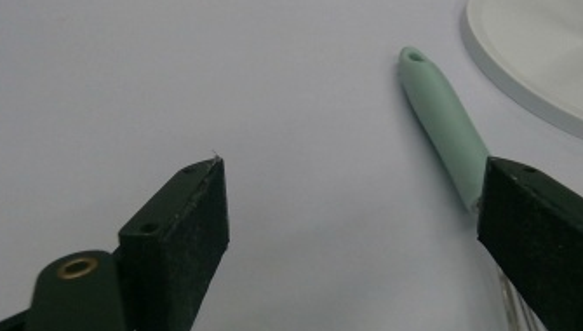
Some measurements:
Q: 10 cm — is the point at (x=529, y=7) closer than that to the camera? Write 1 for yes and 0 for no.
A: 0
Q: Which of the two, the point at (x=268, y=100) or the mint-green handle at (x=446, y=126), is further from the camera?
A: The point at (x=268, y=100) is deeper.
Q: Is the point at (x=387, y=154) more distant from the camera than 10 cm? Write 1 for yes and 0 for no.
A: 1
Q: What's the camera depth reading for the point at (x=223, y=284)?
A: Somewhere near 16 cm.
Q: Can you measure the mint-green handle at (x=446, y=126) to the point at (x=529, y=7)?
A: I get 19 cm.
Q: So how far away from us is the point at (x=291, y=20) in this picture?
A: Its depth is about 28 cm.
Q: From the camera, how far is the point at (x=368, y=35)?
A: It's about 27 cm away.
Q: does the point at (x=420, y=0) sit further than 44 cm away from the lens
Write 1 for yes and 0 for no.
A: 0
